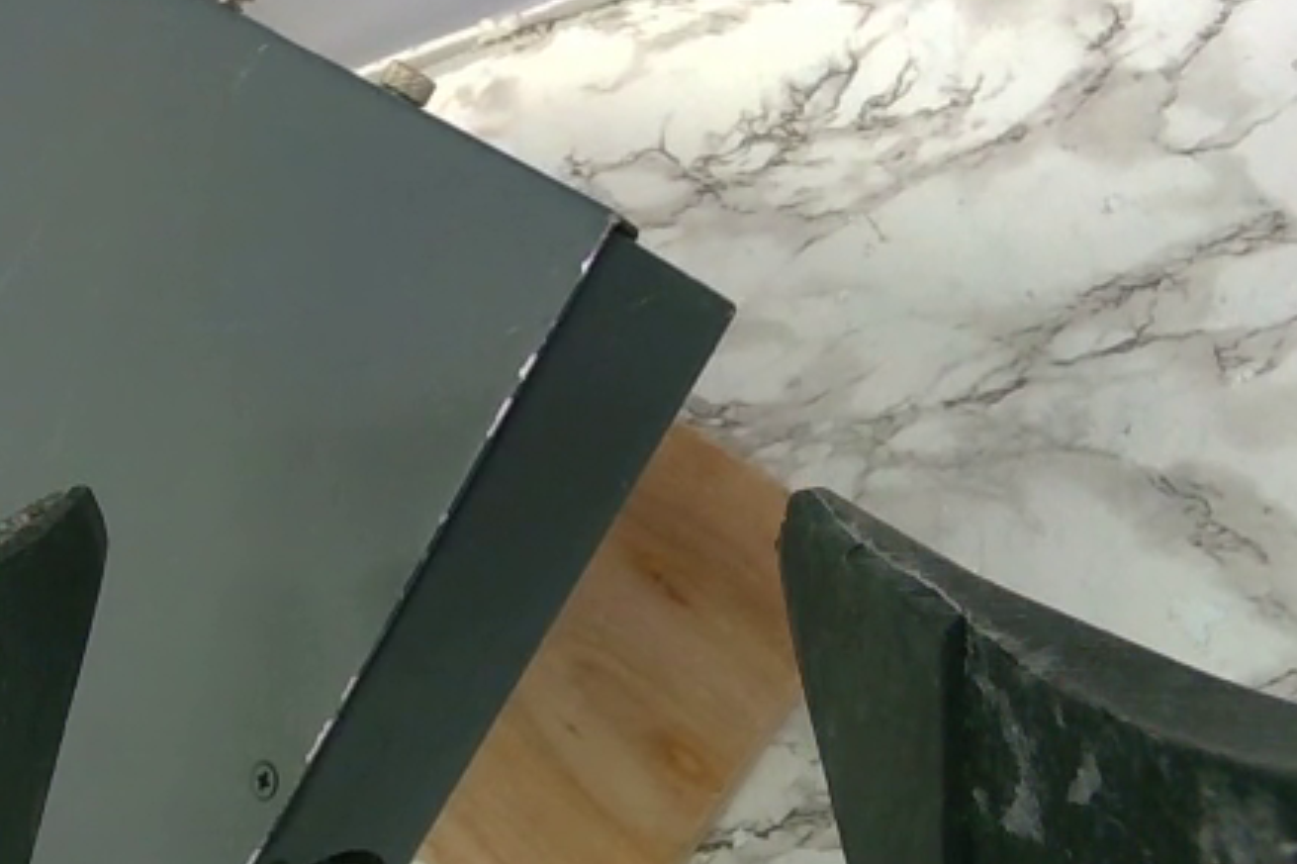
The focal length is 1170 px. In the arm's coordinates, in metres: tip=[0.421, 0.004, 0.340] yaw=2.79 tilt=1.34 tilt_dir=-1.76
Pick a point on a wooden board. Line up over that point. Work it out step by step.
Wooden board: pixel (654, 696)
Going straight down, the gripper lands at: (1037, 734)
Offset right in the image ≈ -0.136 m
Offset up in the image ≈ 0.025 m
Image right, in the arm's axes = (cos(yaw), sin(yaw)) = (cos(2.79), sin(2.79)) = (-0.939, 0.344)
Image up, in the arm's axes = (-sin(yaw), cos(yaw)) = (-0.344, -0.939)
Move = offset right × image right + offset up × image up = -0.136 × (-0.939, 0.344) + 0.025 × (-0.344, -0.939) = (0.119, -0.070) m
Target = tip + move = (0.421, 0.004) + (0.119, -0.070) = (0.540, -0.066) m
Length of the move = √(0.119² + (-0.070)²) = 0.138 m
Lined up before the move (within 0.02 m)? 0.138 ≥ 0.02, so no
